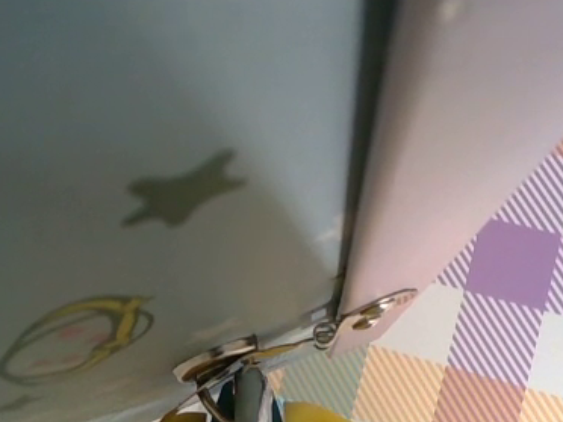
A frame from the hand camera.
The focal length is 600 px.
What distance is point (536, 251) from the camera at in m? 0.689 m.
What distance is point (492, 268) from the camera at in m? 0.692 m.
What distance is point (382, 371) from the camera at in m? 0.690 m.
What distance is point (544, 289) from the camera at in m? 0.683 m.
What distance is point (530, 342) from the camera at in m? 0.677 m.
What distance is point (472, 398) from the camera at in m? 0.676 m.
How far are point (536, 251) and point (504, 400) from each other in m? 0.170 m.
